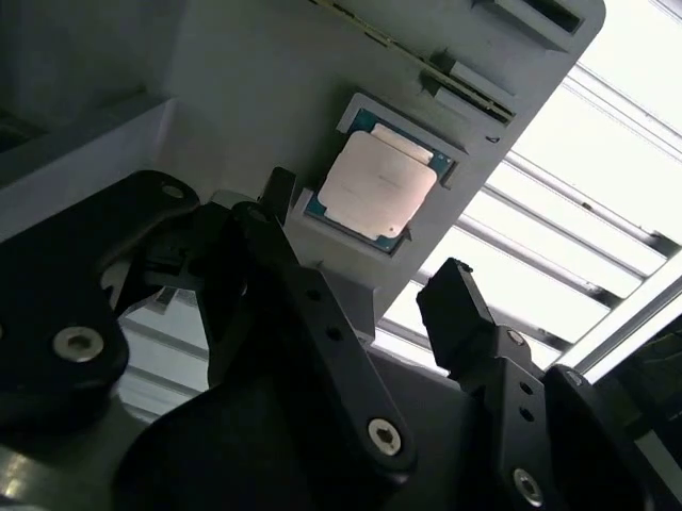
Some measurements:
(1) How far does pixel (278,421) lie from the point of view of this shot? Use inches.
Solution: 2.7 inches
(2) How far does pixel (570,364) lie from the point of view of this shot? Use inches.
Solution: 10.4 inches
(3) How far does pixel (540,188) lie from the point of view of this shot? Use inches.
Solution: 8.2 inches
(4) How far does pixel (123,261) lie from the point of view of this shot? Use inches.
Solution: 3.2 inches
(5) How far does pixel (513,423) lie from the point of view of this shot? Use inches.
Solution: 3.1 inches
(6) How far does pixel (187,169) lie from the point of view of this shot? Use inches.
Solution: 7.9 inches
